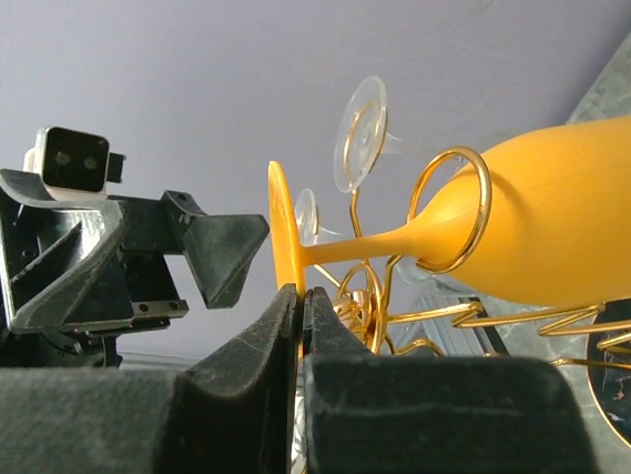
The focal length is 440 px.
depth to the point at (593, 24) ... 46.3 centimetres
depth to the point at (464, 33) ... 45.5 centimetres
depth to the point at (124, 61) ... 43.4 centimetres
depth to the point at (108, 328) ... 24.5 centimetres
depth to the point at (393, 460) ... 3.0 centimetres
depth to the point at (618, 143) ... 16.5 centimetres
